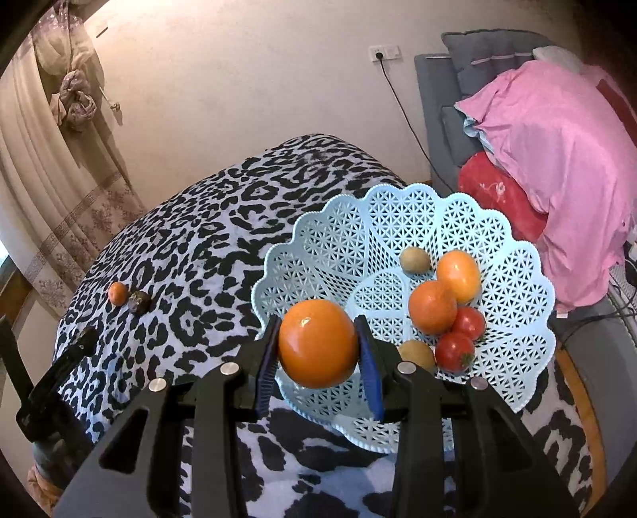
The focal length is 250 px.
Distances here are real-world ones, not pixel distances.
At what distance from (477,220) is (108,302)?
0.570 m

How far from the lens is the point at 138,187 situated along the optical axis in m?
1.108

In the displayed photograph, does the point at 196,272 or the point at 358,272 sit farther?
the point at 196,272

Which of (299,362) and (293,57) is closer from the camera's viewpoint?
(299,362)

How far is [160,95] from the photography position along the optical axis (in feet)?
2.716

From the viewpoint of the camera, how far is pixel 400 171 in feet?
4.316

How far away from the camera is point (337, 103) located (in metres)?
1.037

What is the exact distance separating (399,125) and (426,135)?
7.23 inches

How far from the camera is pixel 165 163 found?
1.068 m

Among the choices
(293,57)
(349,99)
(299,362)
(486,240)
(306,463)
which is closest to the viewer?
(299,362)

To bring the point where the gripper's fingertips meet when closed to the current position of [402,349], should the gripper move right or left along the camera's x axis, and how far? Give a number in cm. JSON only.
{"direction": "right", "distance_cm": 5.7}

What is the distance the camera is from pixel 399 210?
0.741ft

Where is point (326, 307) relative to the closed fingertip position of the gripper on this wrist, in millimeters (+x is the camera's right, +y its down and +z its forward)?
(4, -16, -21)

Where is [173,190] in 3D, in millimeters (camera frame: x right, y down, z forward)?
(-801, -399, 1176)

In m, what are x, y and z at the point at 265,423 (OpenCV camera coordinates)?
(-0.039, 0.125, 0.157)

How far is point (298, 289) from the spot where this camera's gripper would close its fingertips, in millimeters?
72

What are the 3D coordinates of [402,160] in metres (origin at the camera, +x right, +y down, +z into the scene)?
(0.505, -0.584, 1.270)

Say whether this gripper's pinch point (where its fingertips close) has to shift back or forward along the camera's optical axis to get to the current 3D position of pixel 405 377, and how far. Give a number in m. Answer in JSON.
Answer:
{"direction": "back", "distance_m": 0.057}

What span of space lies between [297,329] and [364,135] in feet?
4.236

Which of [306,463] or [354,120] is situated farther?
[354,120]

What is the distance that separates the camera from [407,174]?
133.3cm

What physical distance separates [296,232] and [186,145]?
1200mm

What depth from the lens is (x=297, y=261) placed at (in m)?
0.207

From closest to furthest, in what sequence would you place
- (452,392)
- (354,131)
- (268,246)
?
(452,392)
(268,246)
(354,131)

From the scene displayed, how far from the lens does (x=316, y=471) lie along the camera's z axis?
11.6 centimetres

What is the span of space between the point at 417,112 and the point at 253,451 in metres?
1.487

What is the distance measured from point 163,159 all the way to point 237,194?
1.010 m
